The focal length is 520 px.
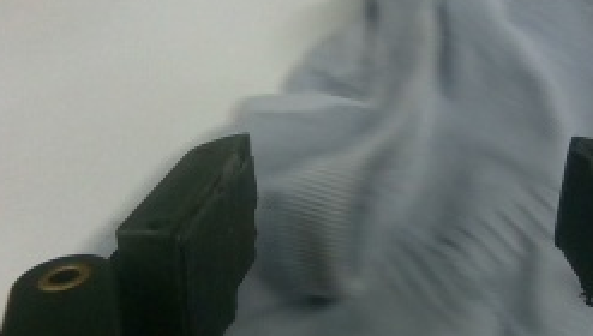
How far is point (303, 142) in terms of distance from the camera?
19.4 centimetres

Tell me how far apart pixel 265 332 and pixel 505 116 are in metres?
0.12

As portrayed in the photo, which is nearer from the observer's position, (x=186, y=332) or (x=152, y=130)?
(x=186, y=332)

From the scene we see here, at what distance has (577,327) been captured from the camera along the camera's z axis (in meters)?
0.18

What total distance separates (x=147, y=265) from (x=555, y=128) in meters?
0.17

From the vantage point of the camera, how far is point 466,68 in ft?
0.68

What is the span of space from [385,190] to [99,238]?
0.377 feet

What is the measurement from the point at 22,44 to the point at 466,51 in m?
0.22

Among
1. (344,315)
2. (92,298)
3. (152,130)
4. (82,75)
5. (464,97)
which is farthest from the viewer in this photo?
(82,75)

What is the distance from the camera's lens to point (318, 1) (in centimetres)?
28.4

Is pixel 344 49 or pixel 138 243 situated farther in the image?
pixel 344 49

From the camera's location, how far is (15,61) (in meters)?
0.28

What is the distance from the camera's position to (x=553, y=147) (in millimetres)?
186

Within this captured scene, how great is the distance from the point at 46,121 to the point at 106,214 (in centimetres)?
6.3

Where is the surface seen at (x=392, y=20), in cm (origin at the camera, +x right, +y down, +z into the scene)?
(4.1, -6.3, 21.8)

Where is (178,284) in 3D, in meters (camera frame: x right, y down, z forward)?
(-0.015, 0.015, 0.070)

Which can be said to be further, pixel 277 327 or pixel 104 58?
pixel 104 58

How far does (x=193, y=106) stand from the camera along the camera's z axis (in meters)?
0.25

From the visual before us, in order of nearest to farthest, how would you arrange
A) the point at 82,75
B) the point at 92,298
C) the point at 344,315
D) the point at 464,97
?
the point at 92,298, the point at 344,315, the point at 464,97, the point at 82,75

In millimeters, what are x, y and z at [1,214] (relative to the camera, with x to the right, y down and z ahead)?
(-119, 19, 227)

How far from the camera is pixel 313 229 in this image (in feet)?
0.58

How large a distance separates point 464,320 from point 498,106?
0.09 meters

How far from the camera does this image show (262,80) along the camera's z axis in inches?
10.06
